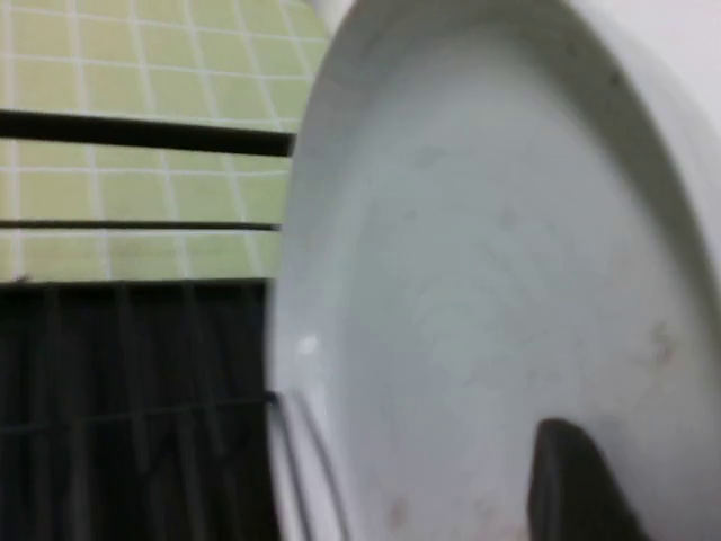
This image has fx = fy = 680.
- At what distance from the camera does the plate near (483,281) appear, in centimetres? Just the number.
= 17.9
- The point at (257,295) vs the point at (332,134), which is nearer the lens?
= point at (332,134)
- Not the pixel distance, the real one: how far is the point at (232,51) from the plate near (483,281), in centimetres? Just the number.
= 36.1
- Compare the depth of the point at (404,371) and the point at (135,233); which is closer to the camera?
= point at (404,371)
